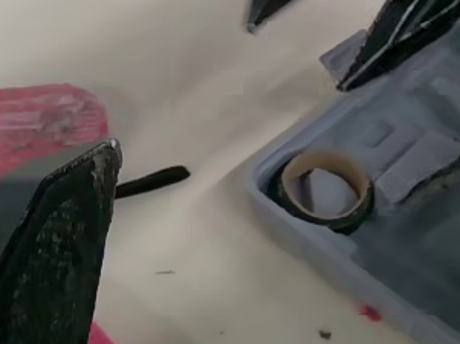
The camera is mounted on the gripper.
To centre the tape roll in a zoomed-in view, which direction should the view window pan, right or left?
1. left
2. right
=> 2.
When the tape roll is dragged toward the photo's centre, which side of it leads, right or left?
1. left
2. right
=> 1.
